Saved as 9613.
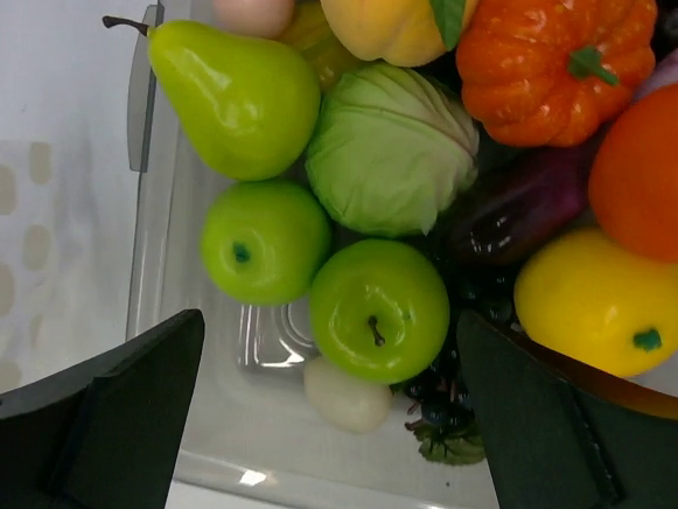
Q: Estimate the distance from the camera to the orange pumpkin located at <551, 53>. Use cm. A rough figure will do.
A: 18cm.
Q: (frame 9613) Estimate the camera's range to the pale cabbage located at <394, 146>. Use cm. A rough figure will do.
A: 23cm.
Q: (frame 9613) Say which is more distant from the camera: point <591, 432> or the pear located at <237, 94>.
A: The pear located at <237, 94>.
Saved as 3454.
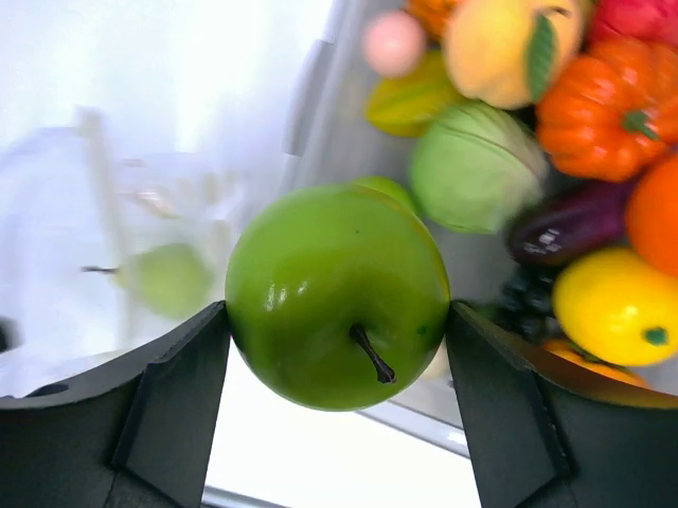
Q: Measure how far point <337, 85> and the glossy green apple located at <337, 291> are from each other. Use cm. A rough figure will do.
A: 25cm.
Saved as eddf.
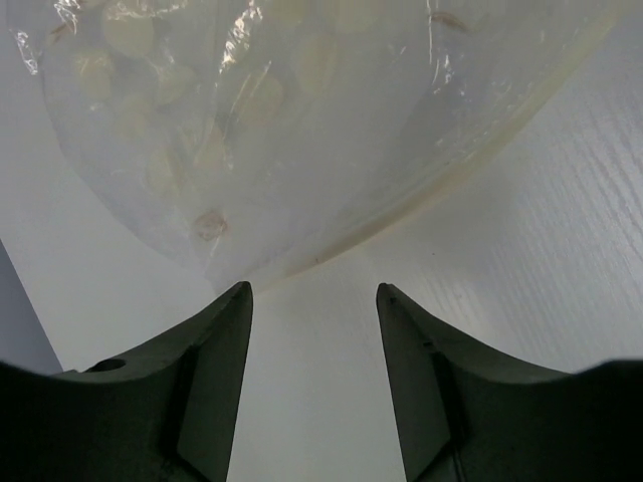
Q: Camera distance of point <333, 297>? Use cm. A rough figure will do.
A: 23cm.
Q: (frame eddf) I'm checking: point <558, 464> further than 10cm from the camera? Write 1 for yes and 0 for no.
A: 0
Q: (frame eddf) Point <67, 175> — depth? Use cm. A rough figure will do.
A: 31cm.
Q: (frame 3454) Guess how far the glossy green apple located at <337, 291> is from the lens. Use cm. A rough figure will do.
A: 11cm.
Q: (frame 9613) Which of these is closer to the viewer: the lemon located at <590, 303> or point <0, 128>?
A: The lemon located at <590, 303>.
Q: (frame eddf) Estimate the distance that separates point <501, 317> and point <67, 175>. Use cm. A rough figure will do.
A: 33cm.
